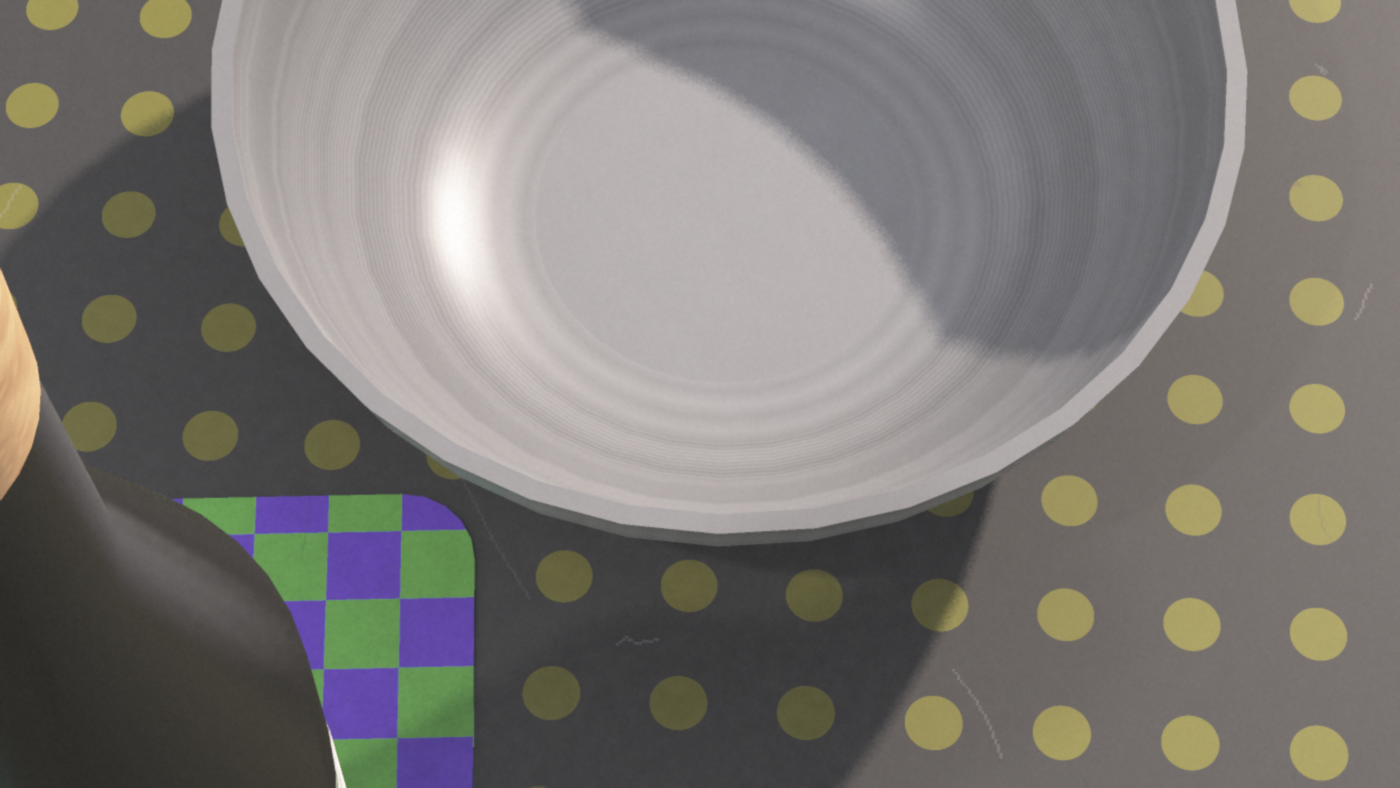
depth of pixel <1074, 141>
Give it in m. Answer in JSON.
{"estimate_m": 0.510}
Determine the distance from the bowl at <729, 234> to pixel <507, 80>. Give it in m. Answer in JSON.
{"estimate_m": 0.046}
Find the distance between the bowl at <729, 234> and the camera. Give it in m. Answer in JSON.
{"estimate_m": 0.516}
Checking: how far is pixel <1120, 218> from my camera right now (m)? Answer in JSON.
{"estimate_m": 0.496}
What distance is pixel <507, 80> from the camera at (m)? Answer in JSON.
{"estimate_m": 0.526}
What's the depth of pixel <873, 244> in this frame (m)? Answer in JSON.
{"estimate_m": 0.515}
